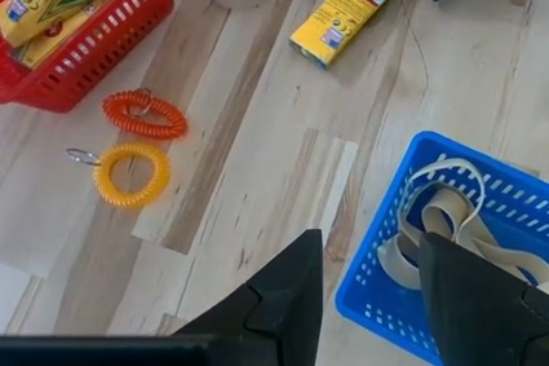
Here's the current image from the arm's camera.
The width of the orange coil located at (127, 100) is 3.1 centimeters.
The estimated width of the yellow coil located at (127, 150) is 5.4 centimeters.
The longest side of the orange coil located at (127, 100) is approximately 6.4 centimeters.
